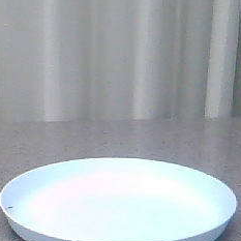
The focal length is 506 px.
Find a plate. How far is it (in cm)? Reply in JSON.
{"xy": [119, 208], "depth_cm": 42.7}
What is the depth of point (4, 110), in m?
0.75
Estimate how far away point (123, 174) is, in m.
0.48
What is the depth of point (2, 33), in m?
0.71
